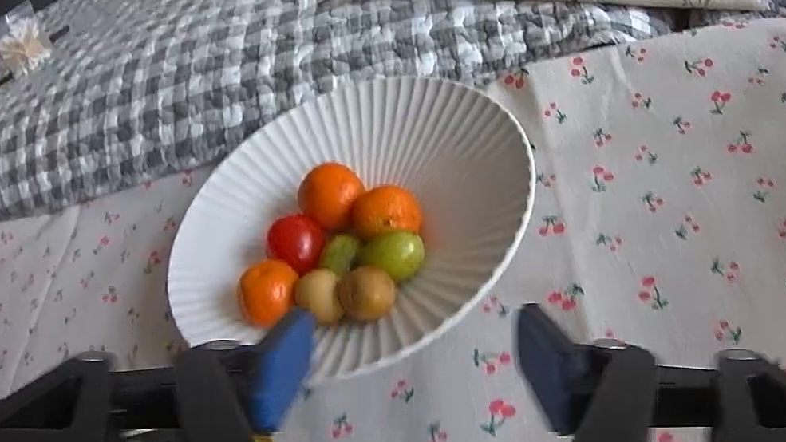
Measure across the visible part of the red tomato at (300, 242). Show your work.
True size ≈ 3.2 cm
Opposite edges: (271, 226), (320, 254)
Size in the image = √((320 − 271)² + (254 − 226)²) = 56 px
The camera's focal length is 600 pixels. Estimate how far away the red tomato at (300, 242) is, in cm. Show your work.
Depth = focal length × true size ÷ size in the image = 600 × 3.2 ÷ 56 = 34.3 cm
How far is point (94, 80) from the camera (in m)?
0.504
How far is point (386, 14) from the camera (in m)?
0.437
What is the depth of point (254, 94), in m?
0.443
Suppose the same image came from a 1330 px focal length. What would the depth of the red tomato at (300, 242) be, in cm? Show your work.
Depth = focal length × true size ÷ size in the image = 1330 × 3.2 ÷ 56 = 76.0 cm
